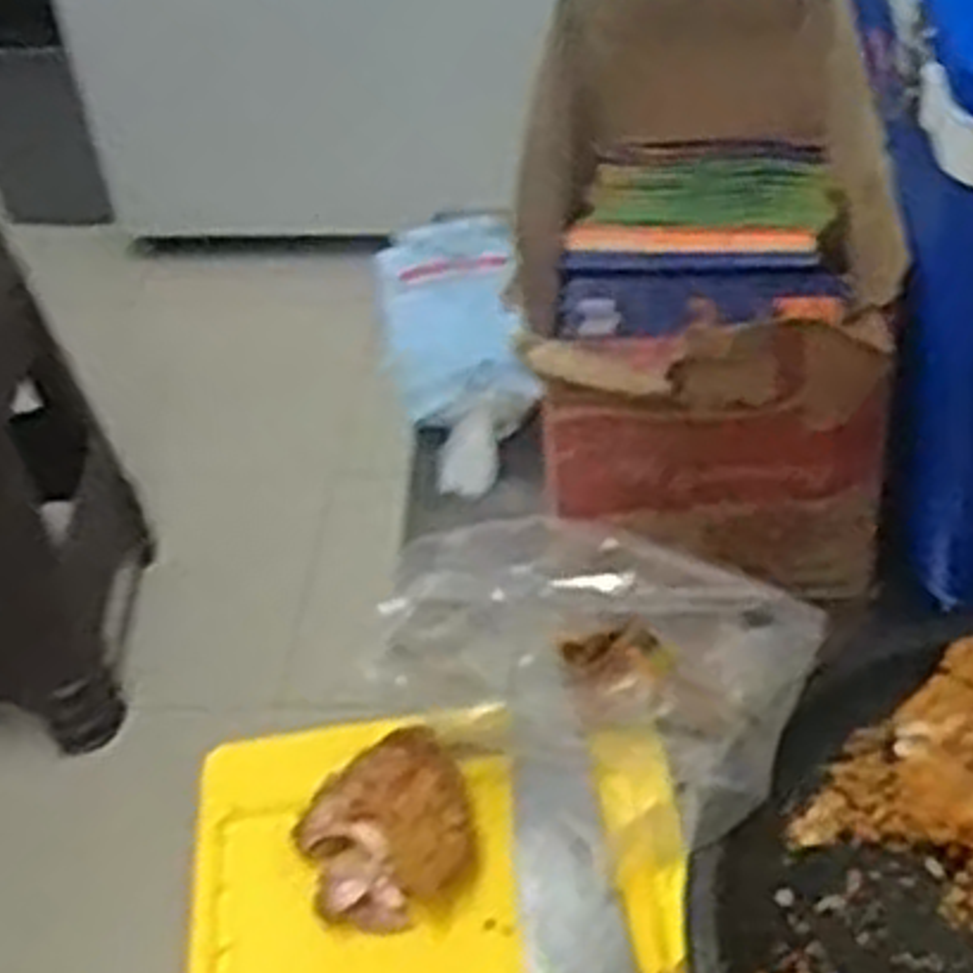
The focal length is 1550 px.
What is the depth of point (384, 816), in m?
0.770
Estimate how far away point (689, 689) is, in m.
0.770
